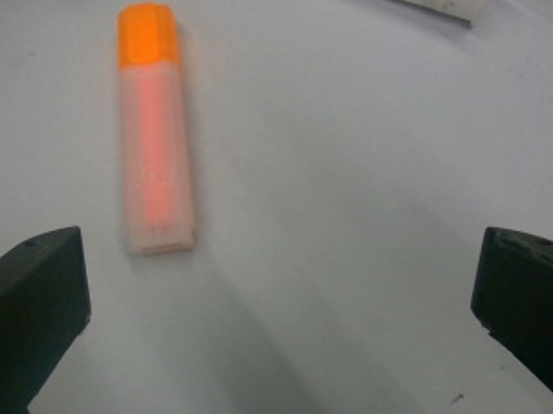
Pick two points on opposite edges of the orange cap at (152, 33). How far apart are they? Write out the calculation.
True size: about 2.4 cm
Opposite edges: (119, 36), (174, 32)
Apparent size = sqrt((174 - 119)^2 + (36 - 32)^2) = 55 px
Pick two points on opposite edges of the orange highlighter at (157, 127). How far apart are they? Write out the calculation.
True size: about 2.5 cm
Opposite edges: (123, 130), (183, 125)
Apparent size = sqrt((183 - 123)^2 + (130 - 125)^2) = 60 px
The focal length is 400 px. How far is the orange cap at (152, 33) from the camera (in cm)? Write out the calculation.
Distance from the camera = focal length * true size / apparent size = 400 * 2.4 / 55 = 17.5 cm
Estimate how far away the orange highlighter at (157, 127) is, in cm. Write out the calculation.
Distance from the camera = focal length * true size / apparent size = 400 * 2.5 / 60 = 16.7 cm
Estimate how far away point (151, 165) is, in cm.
15.5
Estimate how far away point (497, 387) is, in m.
0.133
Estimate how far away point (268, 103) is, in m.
0.177
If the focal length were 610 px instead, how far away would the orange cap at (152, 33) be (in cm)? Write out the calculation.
Distance from the camera = focal length * true size / apparent size = 610 * 2.4 / 55 = 26.6 cm
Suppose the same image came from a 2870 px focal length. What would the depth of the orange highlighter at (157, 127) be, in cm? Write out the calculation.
Distance from the camera = focal length * true size / apparent size = 2870 * 2.5 / 60 = 119.6 cm
